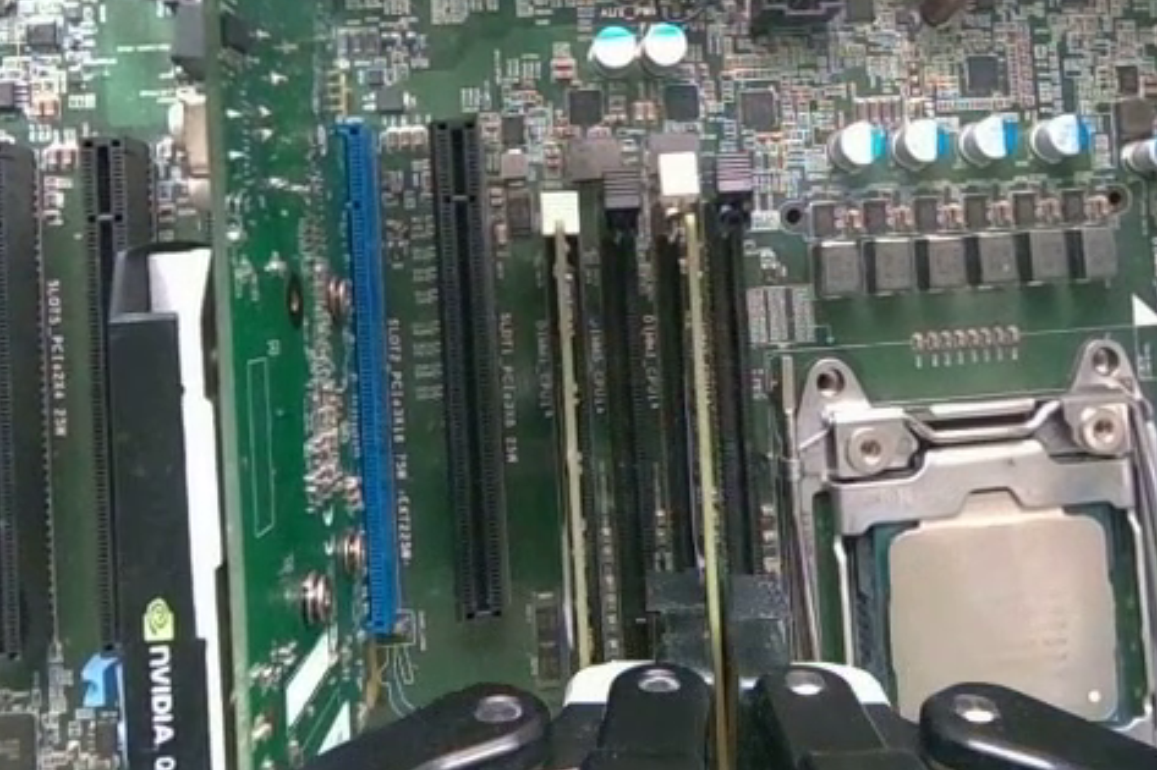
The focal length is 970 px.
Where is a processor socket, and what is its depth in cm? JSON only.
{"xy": [986, 563], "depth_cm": 18.1}
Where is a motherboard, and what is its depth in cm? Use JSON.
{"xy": [852, 40], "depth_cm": 19.1}
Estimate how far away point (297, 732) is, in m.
0.124
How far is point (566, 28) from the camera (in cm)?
18.7
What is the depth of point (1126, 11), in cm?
19.7
